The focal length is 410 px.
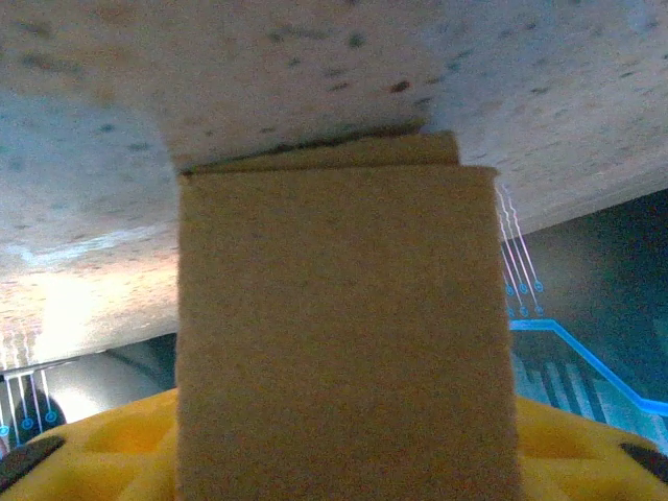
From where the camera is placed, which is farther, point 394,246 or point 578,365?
point 578,365

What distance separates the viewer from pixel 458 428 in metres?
0.050

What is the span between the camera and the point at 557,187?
0.178 m

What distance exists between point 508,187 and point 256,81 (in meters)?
0.123

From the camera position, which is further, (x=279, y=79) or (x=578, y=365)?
(x=578, y=365)

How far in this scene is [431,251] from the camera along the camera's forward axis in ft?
0.168

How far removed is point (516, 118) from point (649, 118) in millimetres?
52

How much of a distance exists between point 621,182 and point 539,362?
53.6 cm

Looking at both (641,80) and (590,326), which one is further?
(590,326)

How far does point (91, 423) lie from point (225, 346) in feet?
0.123

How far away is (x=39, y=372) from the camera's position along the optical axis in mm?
722

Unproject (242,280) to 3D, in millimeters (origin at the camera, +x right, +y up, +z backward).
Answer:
(-11, -4, -51)

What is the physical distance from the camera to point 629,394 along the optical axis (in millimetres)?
528

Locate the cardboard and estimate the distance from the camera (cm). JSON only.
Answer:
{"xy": [334, 334], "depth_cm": 5.1}

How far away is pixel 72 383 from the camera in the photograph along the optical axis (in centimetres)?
73.6

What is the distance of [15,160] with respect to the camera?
4.0cm

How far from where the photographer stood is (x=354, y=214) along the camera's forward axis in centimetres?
5.1

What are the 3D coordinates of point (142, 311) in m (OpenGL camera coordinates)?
(-0.105, -0.034, -0.222)
